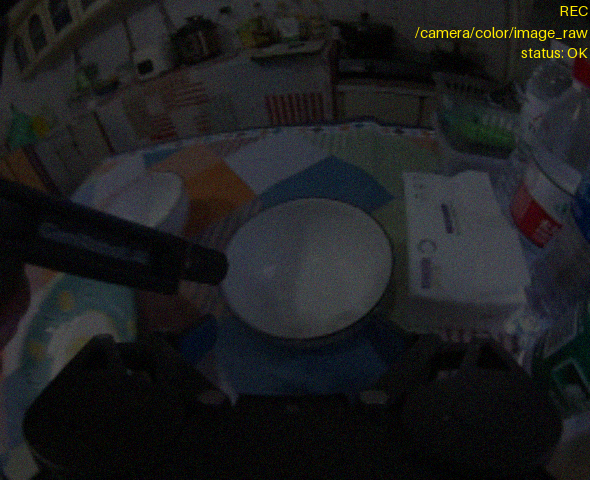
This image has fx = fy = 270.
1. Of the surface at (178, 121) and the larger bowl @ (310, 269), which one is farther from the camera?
the surface at (178, 121)
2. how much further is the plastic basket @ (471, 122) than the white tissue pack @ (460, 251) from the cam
4.5 centimetres
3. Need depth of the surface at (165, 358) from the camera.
7.2 centimetres
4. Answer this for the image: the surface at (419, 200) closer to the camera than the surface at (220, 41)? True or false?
true
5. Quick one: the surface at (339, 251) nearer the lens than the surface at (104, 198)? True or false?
true
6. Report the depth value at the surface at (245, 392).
18.8 centimetres
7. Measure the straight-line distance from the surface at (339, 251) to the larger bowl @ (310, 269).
2.7 centimetres
